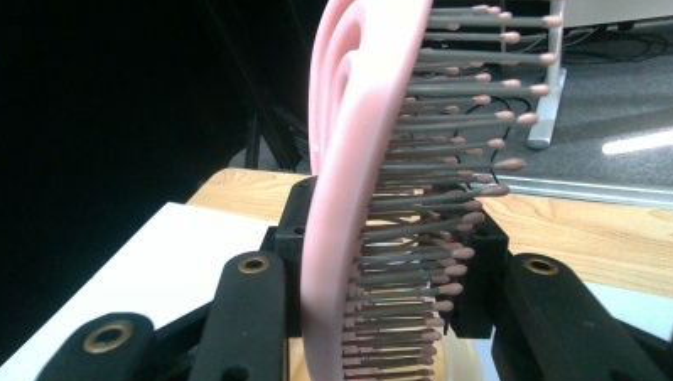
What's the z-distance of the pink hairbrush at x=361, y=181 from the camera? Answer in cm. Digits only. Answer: 5.9
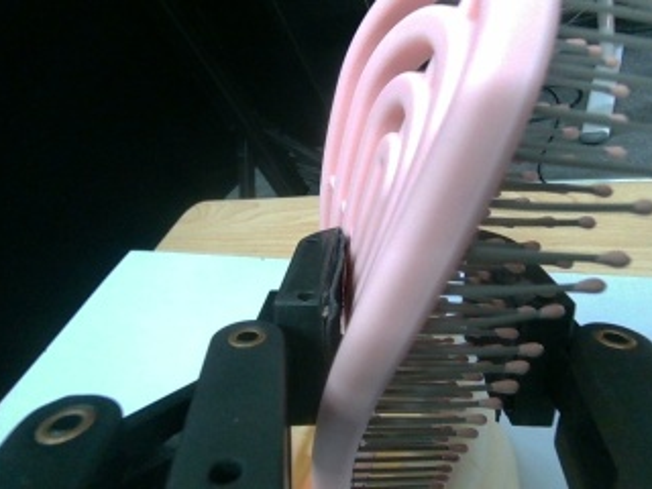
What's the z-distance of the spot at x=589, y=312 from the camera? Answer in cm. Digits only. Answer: 21.5
